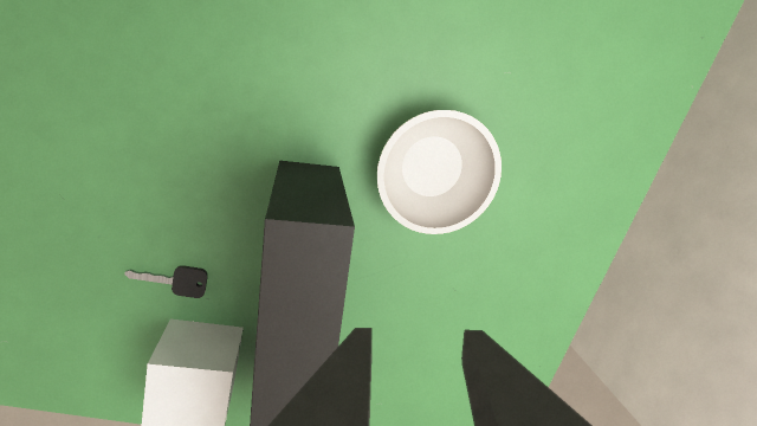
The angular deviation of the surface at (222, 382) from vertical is 90 deg.
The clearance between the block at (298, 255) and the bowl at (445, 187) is 2.3 cm.
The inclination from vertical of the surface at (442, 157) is 90 deg.
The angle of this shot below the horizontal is 69 deg.
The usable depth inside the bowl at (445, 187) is 2.1 cm.
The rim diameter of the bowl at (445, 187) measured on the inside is 7.5 cm.
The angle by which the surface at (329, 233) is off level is 0 deg.
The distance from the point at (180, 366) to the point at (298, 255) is 14.5 cm.
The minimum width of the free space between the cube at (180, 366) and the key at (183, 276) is 2.2 cm.
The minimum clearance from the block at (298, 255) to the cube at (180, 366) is 1.7 cm.
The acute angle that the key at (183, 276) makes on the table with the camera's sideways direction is 14 deg.
